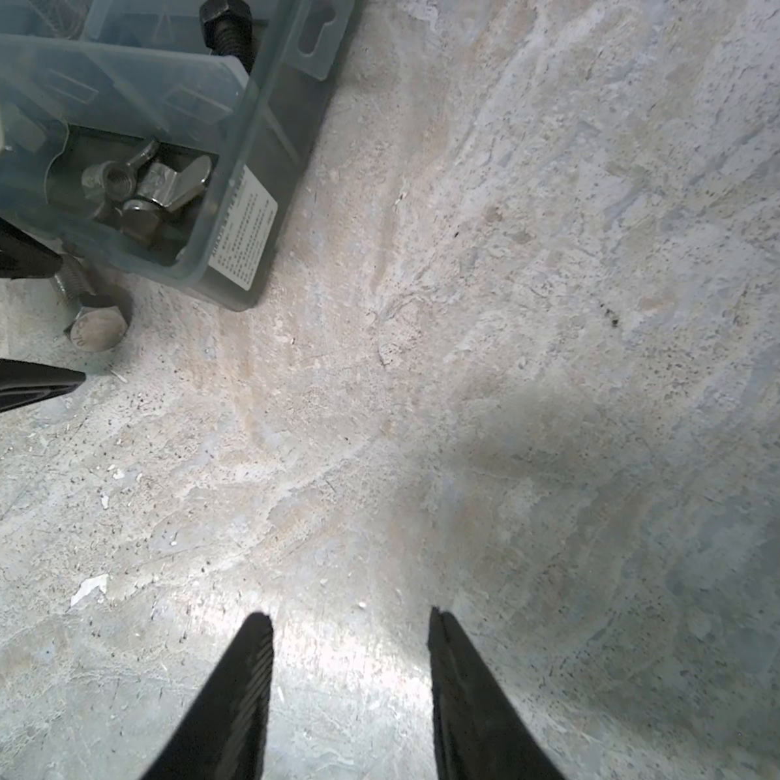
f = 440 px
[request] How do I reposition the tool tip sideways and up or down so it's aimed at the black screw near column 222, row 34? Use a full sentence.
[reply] Relative to where the gripper currently aims, the black screw near column 222, row 34 lies 2.0 in left and 5.1 in up.
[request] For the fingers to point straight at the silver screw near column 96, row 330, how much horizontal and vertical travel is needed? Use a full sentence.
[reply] The alignment correction needed for the silver screw near column 96, row 330 in the gripper's own frame is 4.3 in left and 0.8 in up.
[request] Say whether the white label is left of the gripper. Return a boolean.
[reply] true
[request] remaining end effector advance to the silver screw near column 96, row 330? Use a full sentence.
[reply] The fingertips would draw even with the silver screw near column 96, row 330 after a forward move of 5.0 in.
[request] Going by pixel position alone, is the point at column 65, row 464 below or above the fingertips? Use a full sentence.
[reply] In the frame, the point at column 65, row 464 is above the fingertips.
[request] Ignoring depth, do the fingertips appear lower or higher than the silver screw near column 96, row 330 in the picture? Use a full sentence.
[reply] In the picture, the fingertips appear lower than the silver screw near column 96, row 330.
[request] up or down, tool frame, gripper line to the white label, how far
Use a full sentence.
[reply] On the wrist cam picture, the white label is away from where the fingers aim, vertically, by 2.7 in up.
